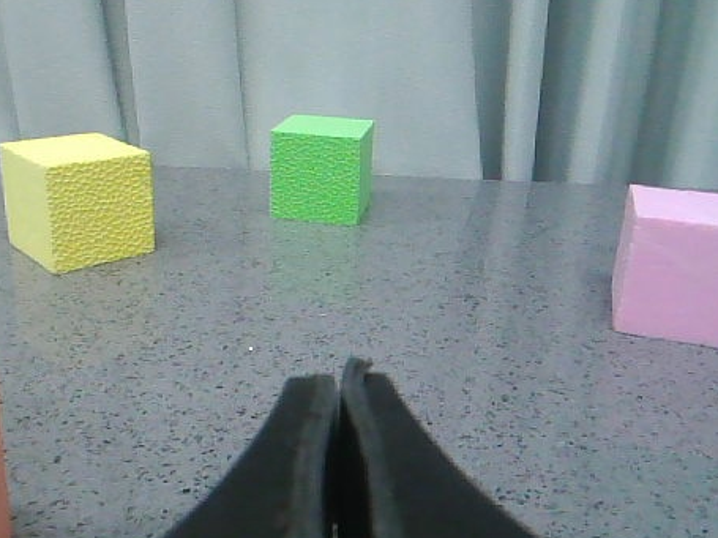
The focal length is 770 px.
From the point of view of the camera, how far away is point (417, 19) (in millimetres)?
597

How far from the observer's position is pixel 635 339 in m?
0.375

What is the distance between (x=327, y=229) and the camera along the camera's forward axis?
1.661ft

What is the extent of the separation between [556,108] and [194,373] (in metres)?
0.440

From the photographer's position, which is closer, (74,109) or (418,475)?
(418,475)

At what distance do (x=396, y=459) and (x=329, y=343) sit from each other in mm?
264

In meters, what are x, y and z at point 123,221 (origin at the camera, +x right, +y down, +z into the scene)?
(-0.132, -0.027, 0.429)

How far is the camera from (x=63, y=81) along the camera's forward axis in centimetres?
60.5

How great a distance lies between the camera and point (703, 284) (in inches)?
14.30

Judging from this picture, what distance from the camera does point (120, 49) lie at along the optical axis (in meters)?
0.613

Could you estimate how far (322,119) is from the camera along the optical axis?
539 millimetres

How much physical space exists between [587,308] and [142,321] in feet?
0.740

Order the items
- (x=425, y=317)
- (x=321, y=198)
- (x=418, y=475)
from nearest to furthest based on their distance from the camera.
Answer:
(x=418, y=475) < (x=425, y=317) < (x=321, y=198)

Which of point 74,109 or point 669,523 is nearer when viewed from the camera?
point 669,523

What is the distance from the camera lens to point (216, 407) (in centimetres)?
30.0

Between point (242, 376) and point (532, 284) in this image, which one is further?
point (532, 284)

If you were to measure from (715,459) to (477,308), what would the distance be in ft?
0.457

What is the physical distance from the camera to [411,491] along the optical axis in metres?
0.084

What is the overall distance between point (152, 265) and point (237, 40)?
253 millimetres

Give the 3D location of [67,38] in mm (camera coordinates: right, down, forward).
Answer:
(-226, -179, 592)

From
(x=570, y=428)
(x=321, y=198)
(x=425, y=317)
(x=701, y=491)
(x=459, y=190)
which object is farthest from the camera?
(x=459, y=190)

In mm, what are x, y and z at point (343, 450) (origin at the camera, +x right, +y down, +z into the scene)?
(-2, 26, 110)

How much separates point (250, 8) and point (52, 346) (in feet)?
1.160
